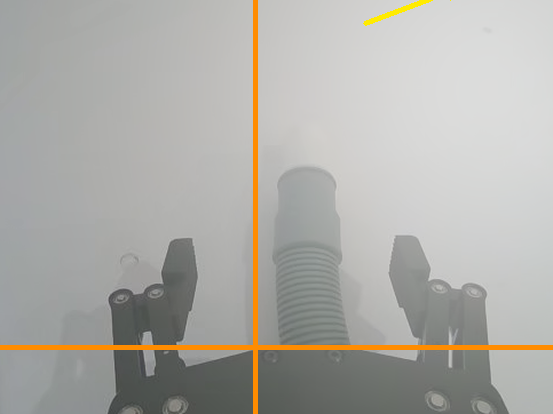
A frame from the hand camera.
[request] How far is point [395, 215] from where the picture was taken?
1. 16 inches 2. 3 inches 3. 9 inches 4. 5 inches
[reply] 3
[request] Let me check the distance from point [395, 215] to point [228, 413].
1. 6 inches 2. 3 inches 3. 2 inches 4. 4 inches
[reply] 1
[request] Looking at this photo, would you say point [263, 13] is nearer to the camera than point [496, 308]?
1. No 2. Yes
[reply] 1
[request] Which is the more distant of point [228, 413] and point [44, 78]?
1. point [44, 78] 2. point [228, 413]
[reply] 1
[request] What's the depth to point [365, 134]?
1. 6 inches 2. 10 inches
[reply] 2
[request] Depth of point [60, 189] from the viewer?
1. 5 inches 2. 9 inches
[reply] 2
